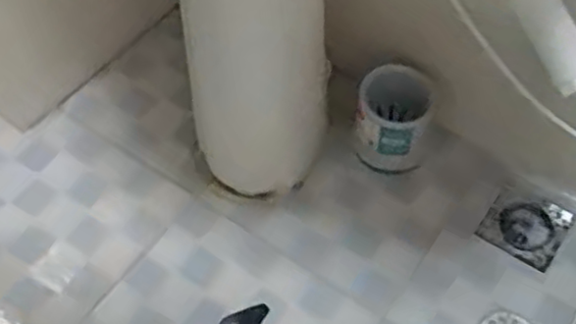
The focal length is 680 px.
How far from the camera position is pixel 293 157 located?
3.417 ft

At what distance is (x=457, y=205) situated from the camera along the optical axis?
3.186ft

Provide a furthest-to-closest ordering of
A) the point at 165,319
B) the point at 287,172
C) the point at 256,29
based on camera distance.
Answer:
the point at 287,172 → the point at 256,29 → the point at 165,319

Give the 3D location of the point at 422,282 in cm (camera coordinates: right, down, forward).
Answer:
(17.8, 16.0, 90.2)

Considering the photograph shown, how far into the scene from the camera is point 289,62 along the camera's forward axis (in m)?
0.968

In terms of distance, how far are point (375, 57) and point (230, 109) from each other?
0.763 feet

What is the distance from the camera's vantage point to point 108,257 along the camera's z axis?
0.914m

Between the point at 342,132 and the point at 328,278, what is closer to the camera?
the point at 328,278

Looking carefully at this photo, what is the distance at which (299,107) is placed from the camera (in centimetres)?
100.6

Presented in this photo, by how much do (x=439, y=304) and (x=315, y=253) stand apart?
175 mm

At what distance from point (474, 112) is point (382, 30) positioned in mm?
182

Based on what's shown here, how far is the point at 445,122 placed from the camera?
103.1 cm

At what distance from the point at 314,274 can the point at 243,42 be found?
0.337 metres

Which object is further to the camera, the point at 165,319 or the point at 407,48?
the point at 407,48

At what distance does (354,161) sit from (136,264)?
335mm

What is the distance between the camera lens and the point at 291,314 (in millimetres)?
857

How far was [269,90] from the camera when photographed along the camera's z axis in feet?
3.305

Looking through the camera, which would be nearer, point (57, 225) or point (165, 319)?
point (165, 319)

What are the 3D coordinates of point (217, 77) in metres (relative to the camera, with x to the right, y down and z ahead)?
(-0.104, -0.126, 1.018)

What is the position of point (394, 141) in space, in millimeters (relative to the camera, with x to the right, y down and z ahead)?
(145, -27, 919)

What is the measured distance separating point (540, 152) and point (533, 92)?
0.574 ft

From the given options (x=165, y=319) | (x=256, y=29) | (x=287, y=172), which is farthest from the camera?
(x=287, y=172)

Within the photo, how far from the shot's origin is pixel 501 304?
0.879 meters
